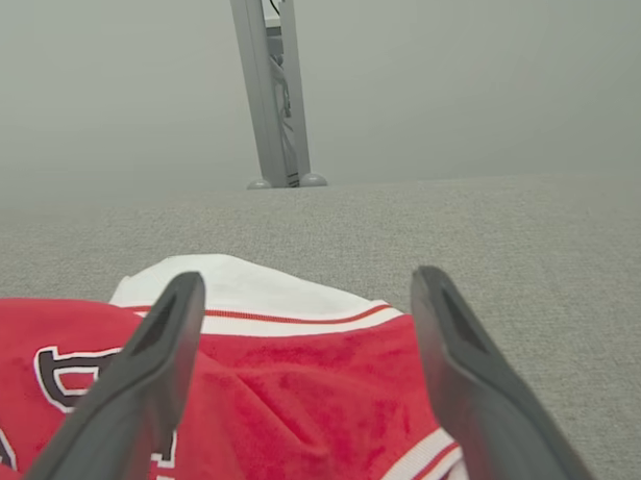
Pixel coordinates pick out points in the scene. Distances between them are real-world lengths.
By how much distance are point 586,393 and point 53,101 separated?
0.709m

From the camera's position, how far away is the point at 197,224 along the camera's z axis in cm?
36.8

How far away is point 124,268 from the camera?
0.319m

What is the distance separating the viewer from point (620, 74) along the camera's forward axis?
0.622m

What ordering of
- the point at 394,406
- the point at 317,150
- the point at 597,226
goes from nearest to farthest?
1. the point at 394,406
2. the point at 597,226
3. the point at 317,150

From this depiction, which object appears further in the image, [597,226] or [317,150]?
[317,150]

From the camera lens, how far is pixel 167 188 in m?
0.744

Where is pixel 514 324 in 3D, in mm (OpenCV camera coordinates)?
(93, 41, 251)

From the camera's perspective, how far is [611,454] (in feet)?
0.623

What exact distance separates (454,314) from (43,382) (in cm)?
16.5

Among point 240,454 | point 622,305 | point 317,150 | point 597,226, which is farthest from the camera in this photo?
point 317,150

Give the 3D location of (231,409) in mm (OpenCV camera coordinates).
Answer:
(-29, 55, 165)

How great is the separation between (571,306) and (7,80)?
28.48 inches

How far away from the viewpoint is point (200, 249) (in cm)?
33.3

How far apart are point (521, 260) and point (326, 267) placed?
112 millimetres

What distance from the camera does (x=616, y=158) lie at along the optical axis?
67.9 cm

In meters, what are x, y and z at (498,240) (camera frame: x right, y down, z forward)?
(0.108, 0.000, 0.320)

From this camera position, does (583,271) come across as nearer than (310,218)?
Yes

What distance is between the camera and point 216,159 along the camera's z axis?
0.716 m

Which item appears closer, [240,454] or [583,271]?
[240,454]

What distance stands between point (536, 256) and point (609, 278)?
39 millimetres

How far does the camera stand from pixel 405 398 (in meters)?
0.199

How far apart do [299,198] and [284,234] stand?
0.068m
